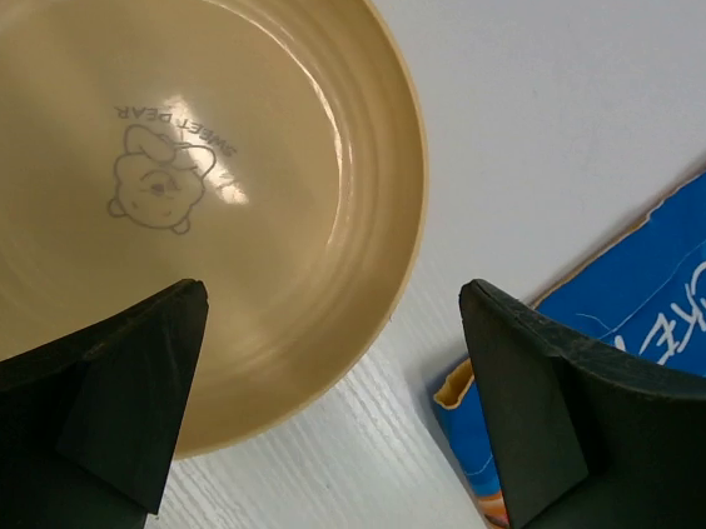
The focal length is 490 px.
Q1. Estimate how much forward motion is left before the fingertips come level with the plate at <183, 103>.
A1. 7.1cm

Q2. How far should you strafe to line up with the plate at <183, 103>?
A2. Left by 5.7cm

